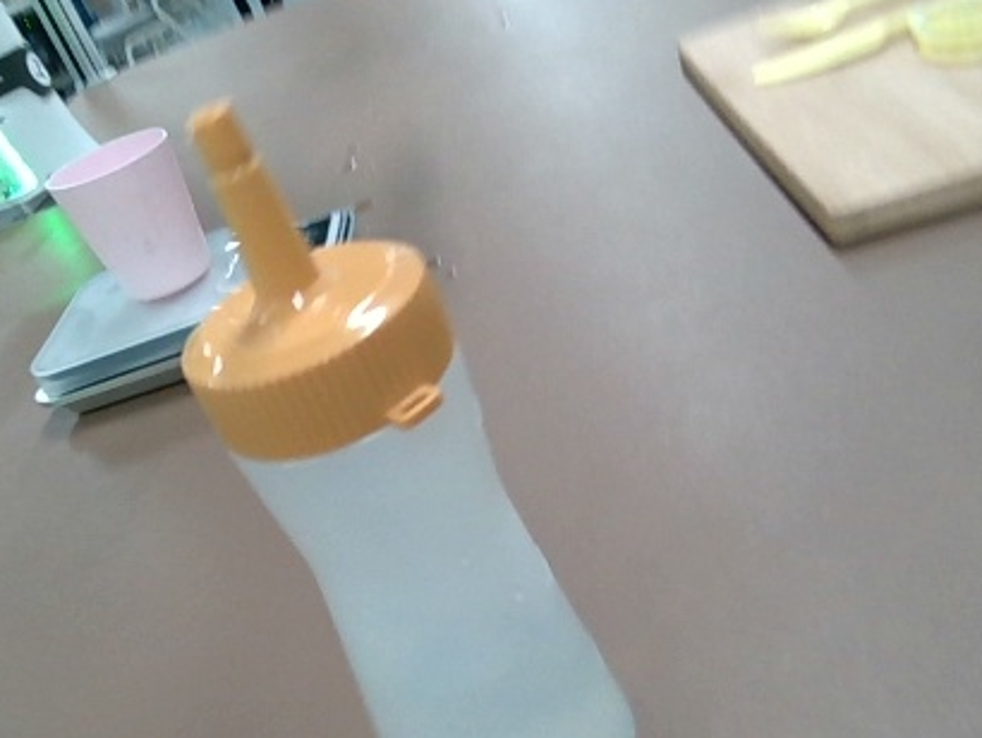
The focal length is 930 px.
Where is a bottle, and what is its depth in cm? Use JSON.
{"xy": [324, 372], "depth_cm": 16.0}
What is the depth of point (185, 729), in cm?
32.6
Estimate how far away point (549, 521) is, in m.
0.35
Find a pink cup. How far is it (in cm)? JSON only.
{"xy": [123, 192], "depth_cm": 51.4}
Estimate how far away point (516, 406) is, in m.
0.41
